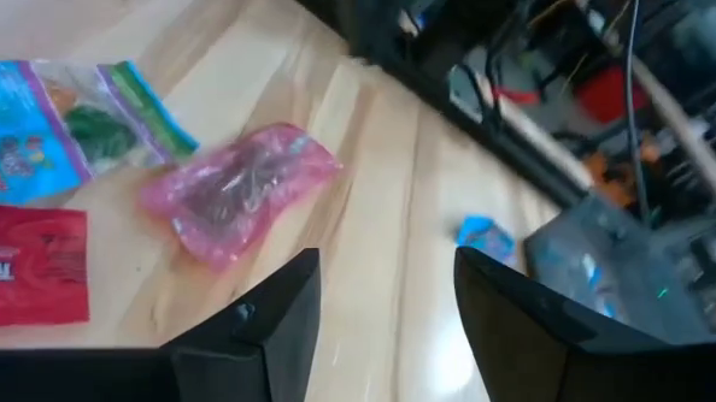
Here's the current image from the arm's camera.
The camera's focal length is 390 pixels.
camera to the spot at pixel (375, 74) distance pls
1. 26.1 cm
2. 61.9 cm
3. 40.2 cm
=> 3. 40.2 cm
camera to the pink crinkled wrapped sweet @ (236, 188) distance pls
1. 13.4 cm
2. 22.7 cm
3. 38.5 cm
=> 2. 22.7 cm
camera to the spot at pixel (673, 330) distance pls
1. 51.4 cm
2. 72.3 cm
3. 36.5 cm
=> 3. 36.5 cm
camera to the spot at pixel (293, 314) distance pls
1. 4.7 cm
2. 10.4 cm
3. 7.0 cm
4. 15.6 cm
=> 3. 7.0 cm
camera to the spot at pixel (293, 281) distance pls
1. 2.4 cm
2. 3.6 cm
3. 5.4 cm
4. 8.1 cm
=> 4. 8.1 cm
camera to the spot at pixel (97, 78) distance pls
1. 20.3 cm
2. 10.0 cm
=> 1. 20.3 cm
